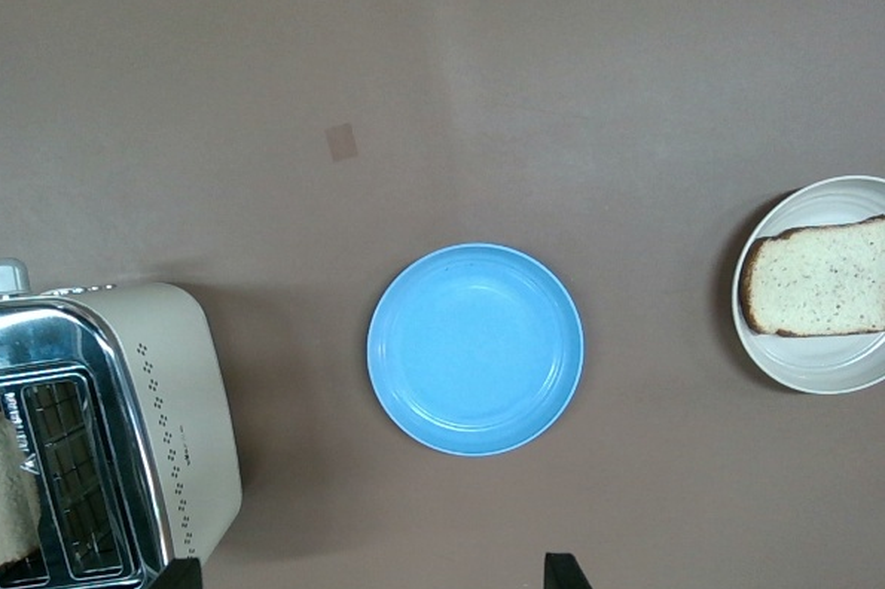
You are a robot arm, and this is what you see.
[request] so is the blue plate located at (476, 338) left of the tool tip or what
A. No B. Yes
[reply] A
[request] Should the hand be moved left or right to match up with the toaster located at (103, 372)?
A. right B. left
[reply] B
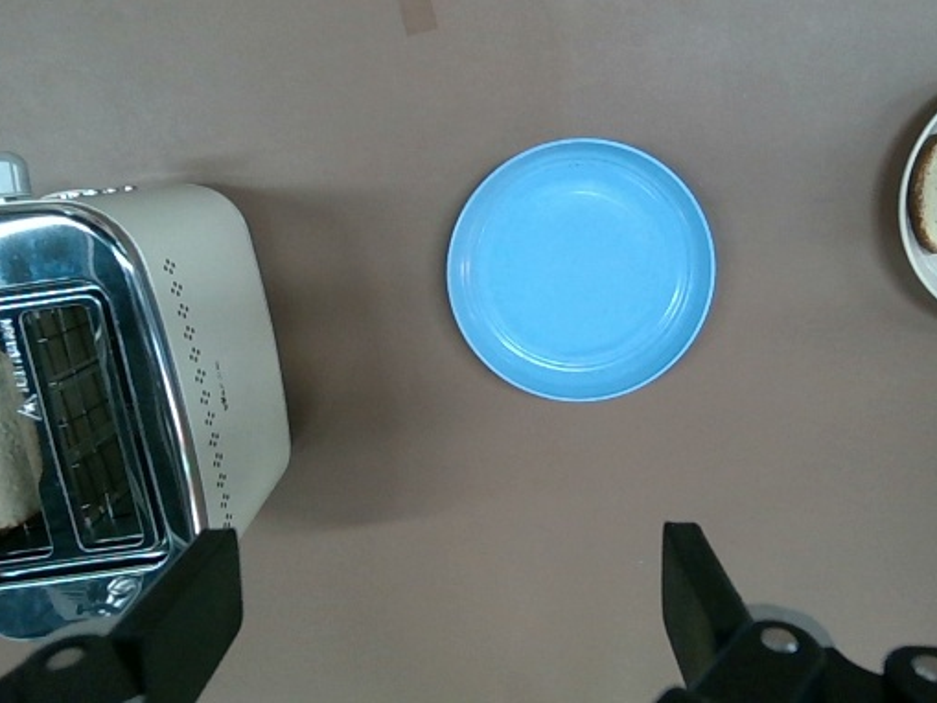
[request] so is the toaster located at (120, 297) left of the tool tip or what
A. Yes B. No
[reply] A
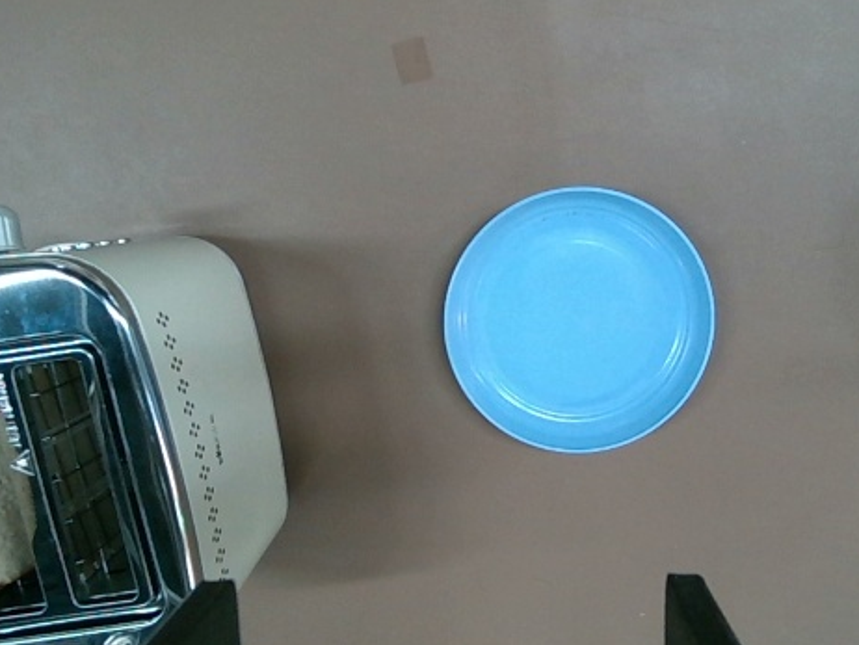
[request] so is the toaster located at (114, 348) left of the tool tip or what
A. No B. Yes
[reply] B
